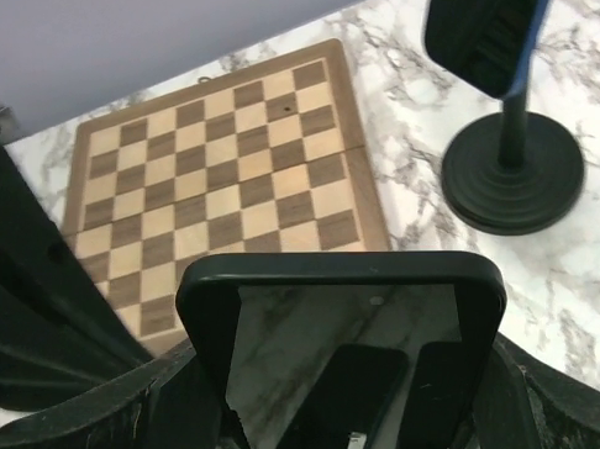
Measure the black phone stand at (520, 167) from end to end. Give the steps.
Actual size: about 11.1 cm
Endpoints: (456, 213), (570, 133)
Apparent size = sqrt((570 - 456)^2 + (213 - 133)^2) = 139 px
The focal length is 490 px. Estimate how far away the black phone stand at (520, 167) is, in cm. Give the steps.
Distance from the camera = focal length * actual size / apparent size = 490 * 11.1 / 139 = 39.1 cm
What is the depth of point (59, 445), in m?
0.068
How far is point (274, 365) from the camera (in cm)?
12.0
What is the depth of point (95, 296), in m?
0.174
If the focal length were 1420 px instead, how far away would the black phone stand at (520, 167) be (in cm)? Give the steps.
Distance from the camera = focal length * actual size / apparent size = 1420 * 11.1 / 139 = 113.4 cm
